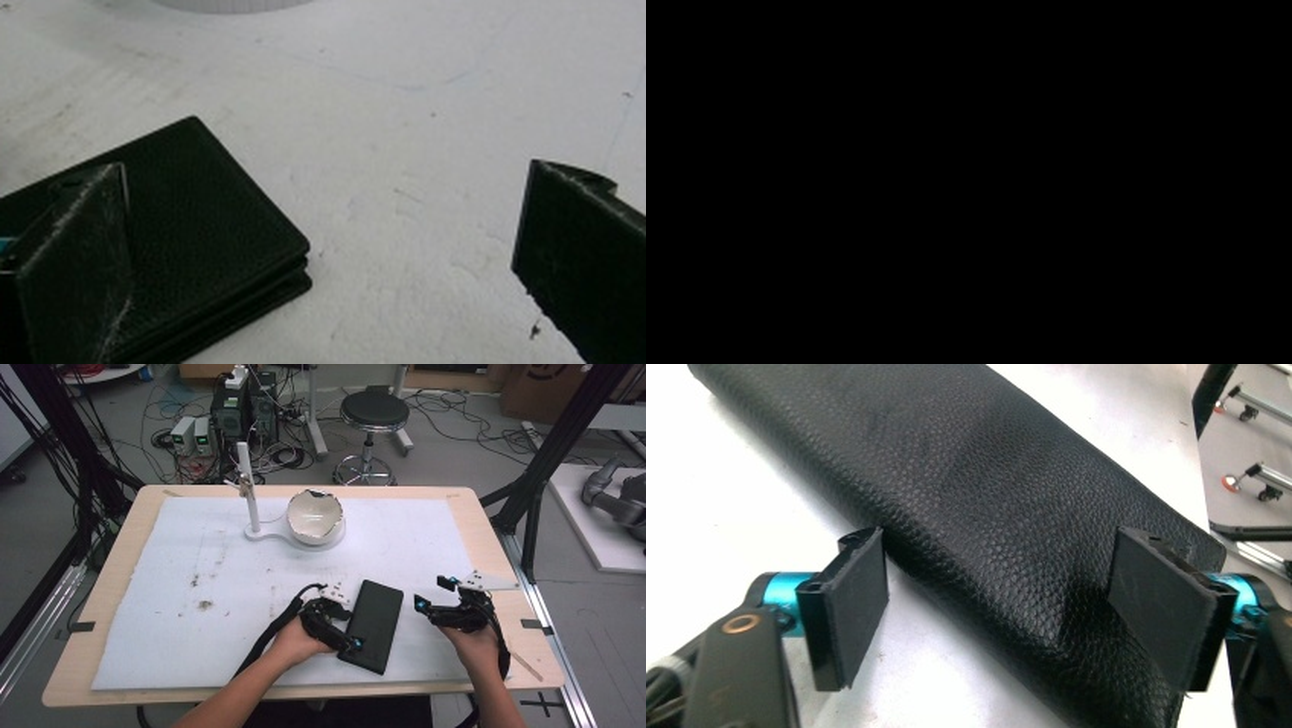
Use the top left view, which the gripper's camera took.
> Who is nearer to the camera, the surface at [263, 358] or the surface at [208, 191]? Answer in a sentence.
In the comparison between the surface at [263, 358] and the surface at [208, 191], the closer to the camera is the surface at [263, 358].
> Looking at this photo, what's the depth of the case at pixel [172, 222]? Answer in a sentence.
From the viewpoint of this photo, the case at pixel [172, 222] is 6.9 inches away.
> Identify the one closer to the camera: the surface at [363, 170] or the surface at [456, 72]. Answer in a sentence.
Depth-wise, of the surface at [363, 170] and the surface at [456, 72], the nearer is the surface at [363, 170].
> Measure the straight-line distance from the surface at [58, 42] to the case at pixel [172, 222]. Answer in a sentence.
The vector from the surface at [58, 42] to the case at pixel [172, 222] has a length of 7.7 inches.
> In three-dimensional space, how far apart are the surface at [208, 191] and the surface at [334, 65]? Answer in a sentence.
The vector from the surface at [208, 191] to the surface at [334, 65] has a length of 4.8 inches.
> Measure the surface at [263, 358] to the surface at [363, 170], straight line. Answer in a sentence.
The straight-line distance between the surface at [263, 358] and the surface at [363, 170] is 3.6 inches.
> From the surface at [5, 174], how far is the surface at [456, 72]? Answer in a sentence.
The actual distance between the surface at [5, 174] and the surface at [456, 72] is close to 8.6 inches.
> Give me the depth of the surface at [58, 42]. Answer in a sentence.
The estimated depth of the surface at [58, 42] from the camera is 12.0 inches.
